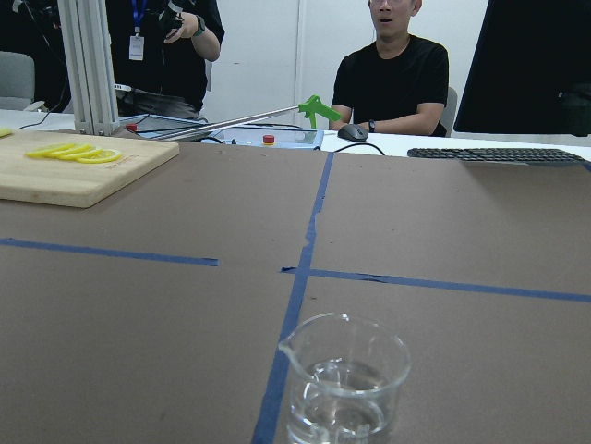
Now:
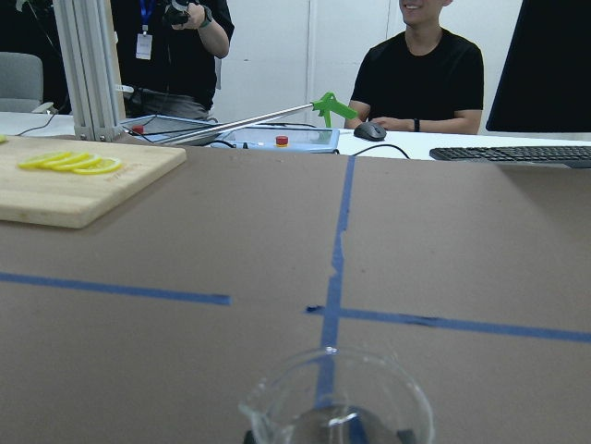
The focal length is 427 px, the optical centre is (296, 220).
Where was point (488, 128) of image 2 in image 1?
[455, 128]
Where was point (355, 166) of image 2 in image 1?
[333, 161]
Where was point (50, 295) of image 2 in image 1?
[65, 258]
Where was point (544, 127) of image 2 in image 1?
[505, 128]
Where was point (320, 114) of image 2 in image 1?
[306, 115]
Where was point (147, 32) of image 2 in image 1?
[139, 34]
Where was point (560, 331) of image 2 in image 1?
[488, 287]
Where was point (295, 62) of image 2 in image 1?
[284, 66]
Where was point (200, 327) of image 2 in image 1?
[193, 281]
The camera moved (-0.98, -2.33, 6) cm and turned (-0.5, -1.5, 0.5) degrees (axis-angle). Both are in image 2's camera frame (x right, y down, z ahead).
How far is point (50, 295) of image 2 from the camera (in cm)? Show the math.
Same point in image 1: (65, 258)
Lens distortion: small
With the camera's turn undone = (65, 258) rotated by (0.5, 1.5, -0.5) degrees = (80, 256)
Disparity in y = 256 − 295 = -39 px
Pixels from centre = 256 − 220 = 36 px
Depth = (focal length × move down − pixels from centre × move ahead) ÷ disparity = (427 × (-2.33) − 36 × 6) ÷ (-39) = (-994.91 − 216) ÷ (-39) = -1210.91 ÷ (-39) = 31.0 cm
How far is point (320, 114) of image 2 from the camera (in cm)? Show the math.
Same point in image 1: (306, 115)
Lens distortion: small
With the camera's turn undone = (306, 115) rotated by (0.5, 1.5, -0.5) degrees = (316, 111)
Disparity in x = 316 − 320 = -4 px, too small to triangulate
Depth ≈ 120.4 cm
